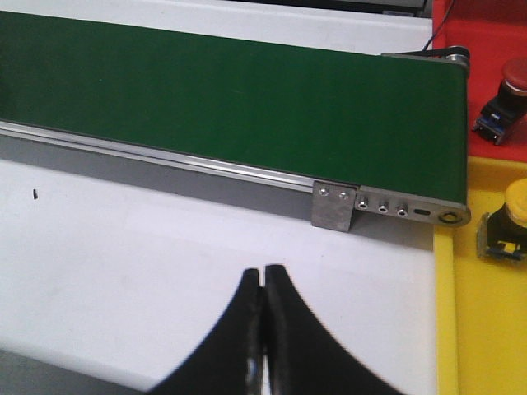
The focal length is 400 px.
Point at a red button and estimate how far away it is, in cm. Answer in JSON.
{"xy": [515, 69], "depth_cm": 34.4}
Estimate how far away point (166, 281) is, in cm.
34.7
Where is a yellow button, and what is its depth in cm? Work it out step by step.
Position in the image: (516, 191)
Edge pixels: (515, 181), (515, 222)
Apparent size = 222 - 181 = 41 px
Physical size ≈ 2.9 cm
Depth = focal length · physical size / apparent size = 400 · 2.9 / 41 = 28.3 cm
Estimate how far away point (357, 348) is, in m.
0.31
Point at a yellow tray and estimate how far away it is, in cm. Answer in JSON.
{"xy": [480, 292], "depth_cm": 31.9}
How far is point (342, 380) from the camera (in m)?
0.06
